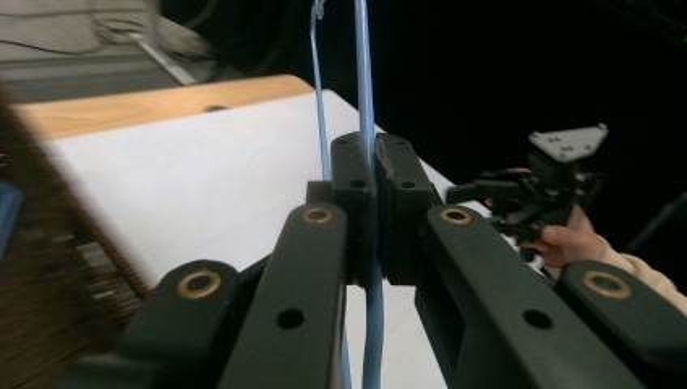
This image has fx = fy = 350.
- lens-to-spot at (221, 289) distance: 60 millimetres
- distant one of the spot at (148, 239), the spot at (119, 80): The spot at (119, 80)
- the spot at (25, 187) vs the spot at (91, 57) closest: The spot at (25, 187)
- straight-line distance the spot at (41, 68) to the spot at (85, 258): 1658 millimetres
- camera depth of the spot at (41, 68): 1406 millimetres
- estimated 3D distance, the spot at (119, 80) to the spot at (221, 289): 1838 millimetres
